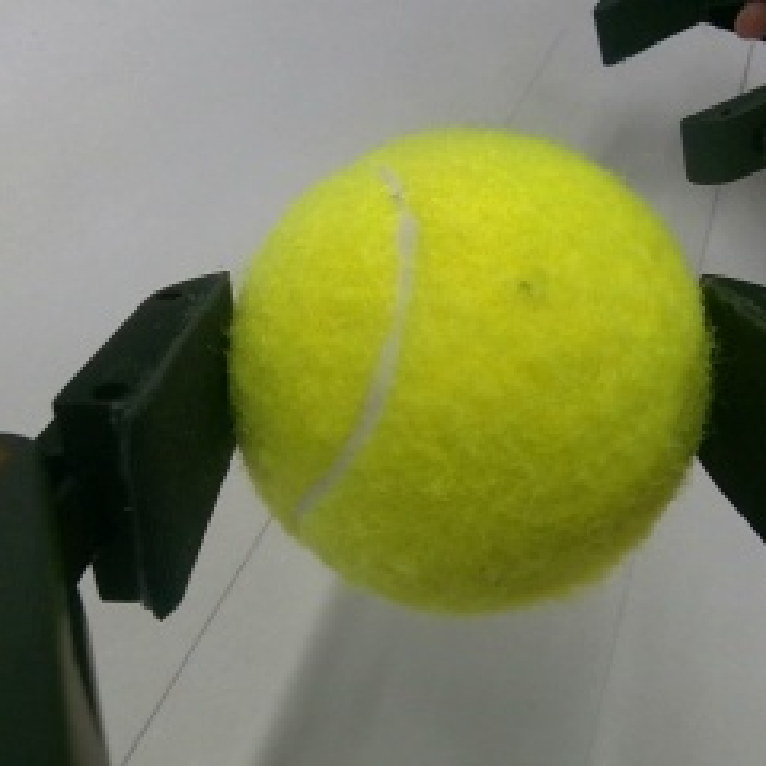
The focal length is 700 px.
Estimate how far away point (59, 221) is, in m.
0.225
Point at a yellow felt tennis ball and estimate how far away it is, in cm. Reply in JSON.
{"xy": [470, 343], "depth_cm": 6.3}
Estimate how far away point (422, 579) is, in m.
0.072
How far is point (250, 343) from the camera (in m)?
0.077
